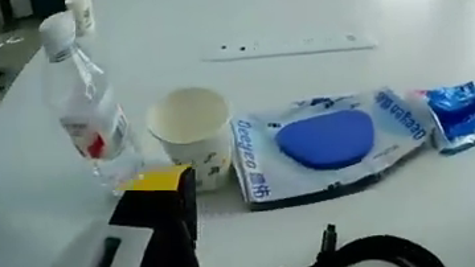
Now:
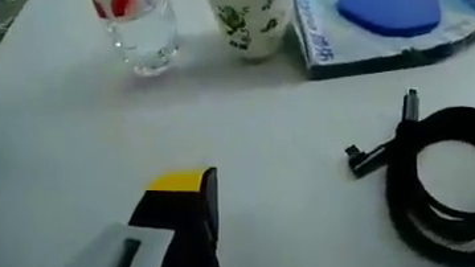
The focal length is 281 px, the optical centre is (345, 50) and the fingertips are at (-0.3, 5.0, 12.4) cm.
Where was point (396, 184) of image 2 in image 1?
out of view
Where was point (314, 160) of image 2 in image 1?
out of view
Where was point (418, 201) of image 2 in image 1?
out of view
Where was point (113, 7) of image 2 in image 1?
[89, 151]
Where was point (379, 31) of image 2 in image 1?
[311, 165]
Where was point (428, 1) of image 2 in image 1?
[362, 127]
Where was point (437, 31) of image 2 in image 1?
[366, 159]
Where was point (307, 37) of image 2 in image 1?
[246, 177]
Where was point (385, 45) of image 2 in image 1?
[314, 180]
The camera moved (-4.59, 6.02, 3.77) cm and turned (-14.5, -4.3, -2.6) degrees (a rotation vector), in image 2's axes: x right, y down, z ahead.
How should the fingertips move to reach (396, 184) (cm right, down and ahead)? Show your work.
Same point in image 1: out of view, so can't triangulate
Depth ~ 14.7 cm
Right of the camera ~ 3.0 cm
Down from the camera ~ 7.7 cm
Offset = (right, down, depth) - fingertips = (3.0, 7.7, 14.7) - (-0.3, 5.0, 12.4) = (3.3, 2.7, 2.3) cm
Between the fingers? no
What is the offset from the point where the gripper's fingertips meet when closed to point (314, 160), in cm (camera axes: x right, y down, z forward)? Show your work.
Same point in image 1: out of view, so can't triangulate
Depth ~ 16.2 cm
Right of the camera ~ -1.9 cm
Down from the camera ~ 6.8 cm
Offset = (right, down, depth) - fingertips = (-1.9, 6.8, 16.2) - (-0.3, 5.0, 12.4) = (-1.6, 1.8, 3.8) cm
Between the fingers? no
